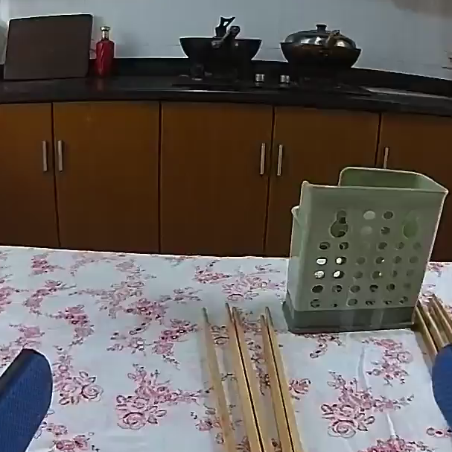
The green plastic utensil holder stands 135 millimeters high.
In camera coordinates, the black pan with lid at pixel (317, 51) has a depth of 1588 millimeters.
